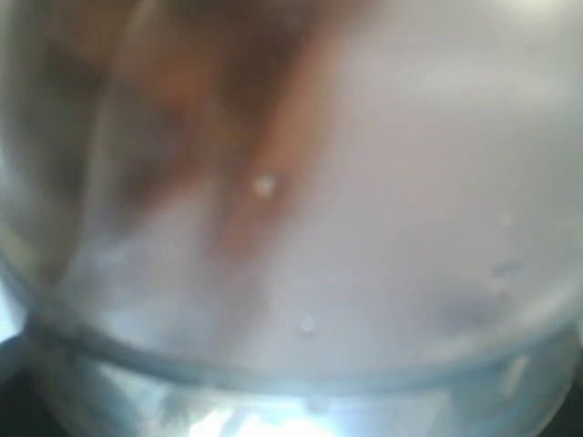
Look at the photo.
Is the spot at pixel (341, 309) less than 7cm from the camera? No.
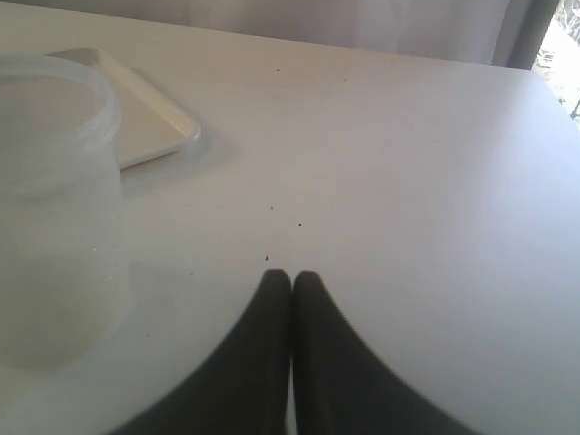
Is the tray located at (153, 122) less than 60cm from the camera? Yes.
